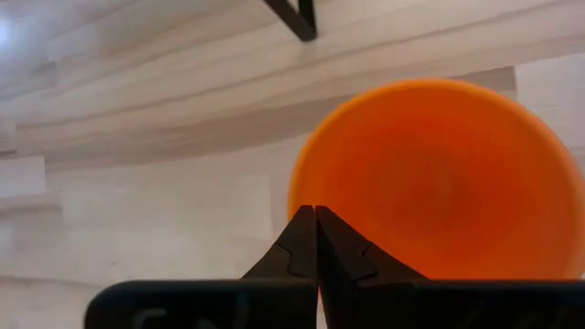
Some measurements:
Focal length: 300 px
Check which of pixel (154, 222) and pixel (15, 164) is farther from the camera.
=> pixel (15, 164)
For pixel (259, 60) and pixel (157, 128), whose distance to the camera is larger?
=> pixel (157, 128)
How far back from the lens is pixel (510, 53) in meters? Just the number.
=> 0.160
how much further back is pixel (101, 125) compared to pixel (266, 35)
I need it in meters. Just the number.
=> 0.069
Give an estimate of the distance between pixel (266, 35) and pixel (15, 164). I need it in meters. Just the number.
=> 0.341
